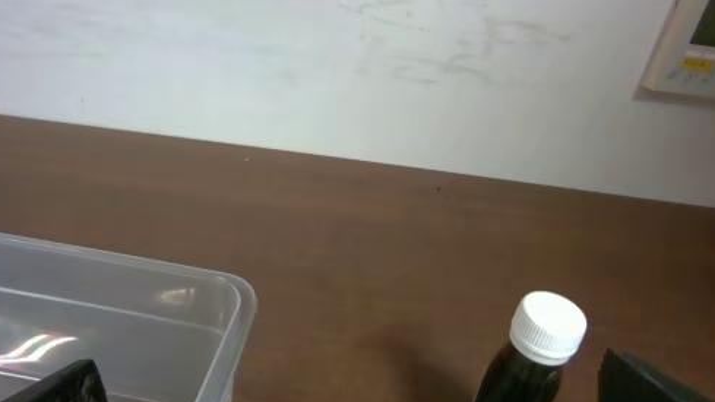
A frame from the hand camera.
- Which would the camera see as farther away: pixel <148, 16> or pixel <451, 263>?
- Pixel <148, 16>
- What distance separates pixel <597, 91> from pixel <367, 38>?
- 11.1 inches
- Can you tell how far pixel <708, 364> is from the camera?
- 14.7 inches
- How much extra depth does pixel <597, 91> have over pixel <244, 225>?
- 5.3 inches
